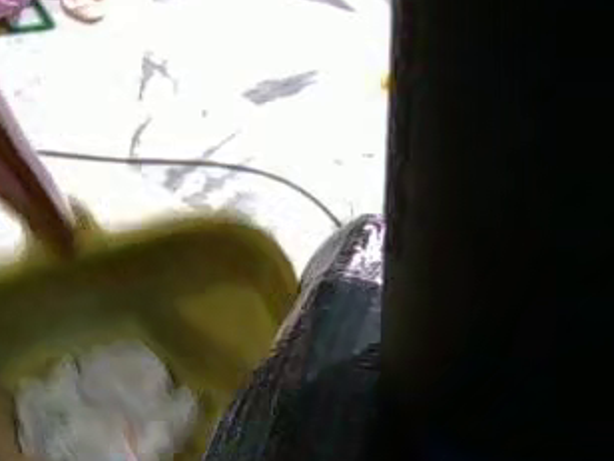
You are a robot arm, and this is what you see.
1. Which one is more distant from the lens: pixel [284, 84] or the white scraps seen at [100, 420]?
Pixel [284, 84].
2. Range to pixel [152, 168] in m?
~1.124 meters.
3. Please report the distance between the lens and pixel [319, 330]. I need it in m.
~0.067 meters.
4. Which is at a greater distance from the camera, pixel [50, 372] or pixel [148, 120]?
Pixel [148, 120].
